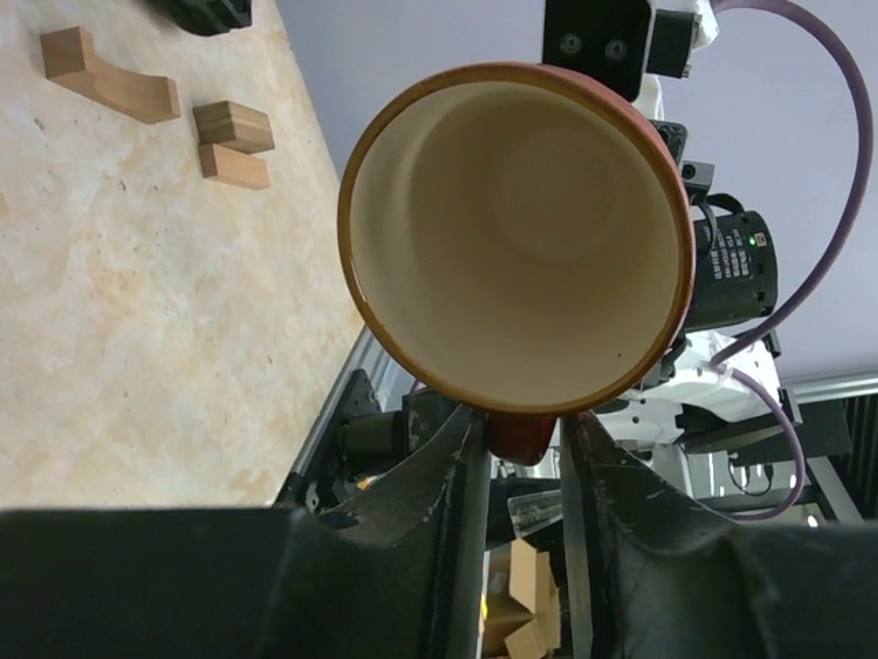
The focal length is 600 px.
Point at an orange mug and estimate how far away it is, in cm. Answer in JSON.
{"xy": [516, 240], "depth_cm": 13.1}
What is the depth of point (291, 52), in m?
0.640
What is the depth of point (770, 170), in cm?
72.6
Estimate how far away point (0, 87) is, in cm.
29.6
